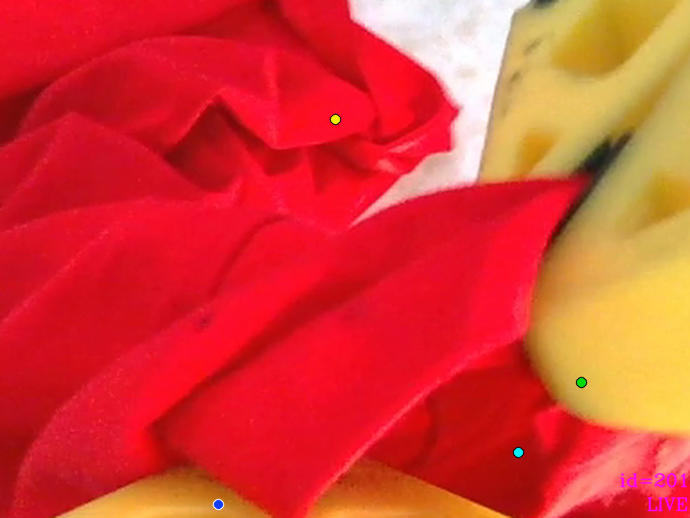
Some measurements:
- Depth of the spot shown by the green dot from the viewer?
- 6.4 cm
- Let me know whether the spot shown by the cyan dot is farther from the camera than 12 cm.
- nope
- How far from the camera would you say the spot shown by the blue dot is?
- 7.3 cm
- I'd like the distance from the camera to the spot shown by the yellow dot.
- 29.7 cm
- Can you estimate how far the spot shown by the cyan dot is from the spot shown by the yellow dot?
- 23.6 cm
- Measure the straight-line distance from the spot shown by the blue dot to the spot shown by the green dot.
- 3.8 cm
